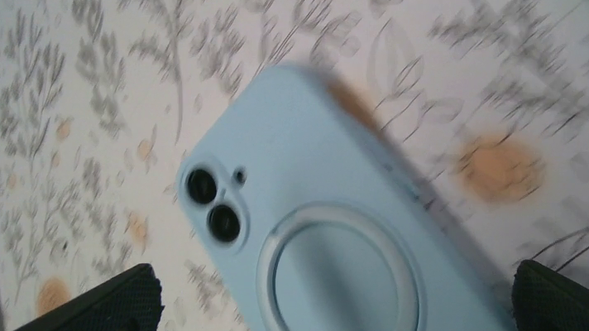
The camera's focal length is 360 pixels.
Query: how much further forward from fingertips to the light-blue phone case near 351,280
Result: 1.1 centimeters
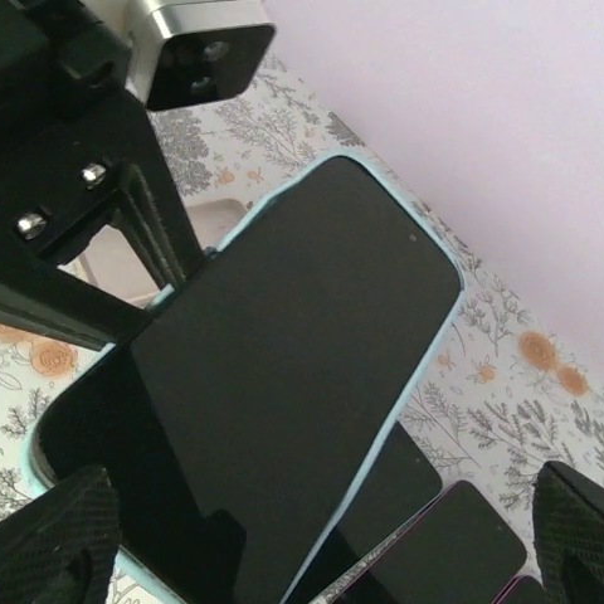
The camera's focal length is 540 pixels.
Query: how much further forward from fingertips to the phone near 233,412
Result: 4.3 centimeters
